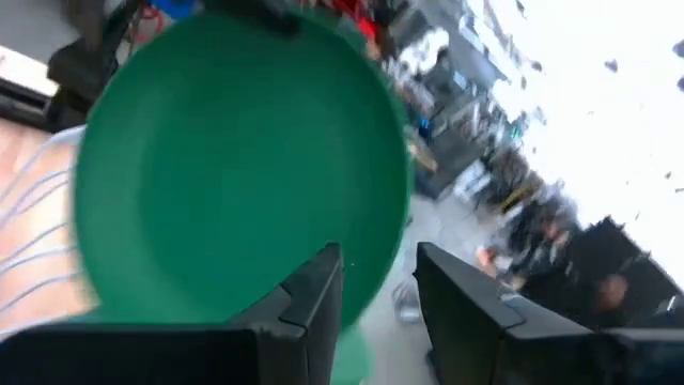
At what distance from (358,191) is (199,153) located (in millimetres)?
127

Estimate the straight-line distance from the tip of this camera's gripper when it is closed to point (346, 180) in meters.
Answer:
0.139

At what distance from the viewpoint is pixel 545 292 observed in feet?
6.715

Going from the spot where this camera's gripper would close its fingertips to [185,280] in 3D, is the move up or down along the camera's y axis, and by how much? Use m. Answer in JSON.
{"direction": "down", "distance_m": 0.046}

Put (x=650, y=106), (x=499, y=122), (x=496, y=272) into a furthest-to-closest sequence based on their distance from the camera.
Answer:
(x=499, y=122), (x=650, y=106), (x=496, y=272)

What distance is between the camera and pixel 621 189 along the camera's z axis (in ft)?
11.511

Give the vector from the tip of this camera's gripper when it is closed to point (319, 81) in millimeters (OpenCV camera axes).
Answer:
(-28, -99, 138)

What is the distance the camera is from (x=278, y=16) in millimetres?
232

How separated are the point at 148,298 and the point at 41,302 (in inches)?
11.57

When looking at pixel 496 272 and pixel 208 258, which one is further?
pixel 496 272

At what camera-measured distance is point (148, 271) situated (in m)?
0.259

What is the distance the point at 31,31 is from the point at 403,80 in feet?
8.893

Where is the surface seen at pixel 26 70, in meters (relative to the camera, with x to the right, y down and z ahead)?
(-0.564, -0.221, 0.610)

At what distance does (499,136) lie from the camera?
4216 mm

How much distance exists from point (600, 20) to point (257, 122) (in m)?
4.720

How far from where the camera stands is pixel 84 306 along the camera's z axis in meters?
0.450

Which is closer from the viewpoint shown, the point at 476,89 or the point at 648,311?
the point at 648,311

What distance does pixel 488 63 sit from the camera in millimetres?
4252

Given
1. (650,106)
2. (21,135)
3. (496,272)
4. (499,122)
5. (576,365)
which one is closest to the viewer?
(576,365)

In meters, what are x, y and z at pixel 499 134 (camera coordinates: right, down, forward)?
(1.906, -0.741, 4.215)

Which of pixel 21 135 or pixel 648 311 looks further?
pixel 648 311

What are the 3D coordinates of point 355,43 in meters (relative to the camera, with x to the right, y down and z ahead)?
(0.008, -0.100, 0.228)

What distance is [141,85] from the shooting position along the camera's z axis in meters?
0.250

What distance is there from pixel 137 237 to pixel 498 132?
14.907ft

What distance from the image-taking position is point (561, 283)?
2.033 m

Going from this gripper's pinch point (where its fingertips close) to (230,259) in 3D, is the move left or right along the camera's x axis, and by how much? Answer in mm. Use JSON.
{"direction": "left", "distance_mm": 95}

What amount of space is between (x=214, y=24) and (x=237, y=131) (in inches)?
2.96
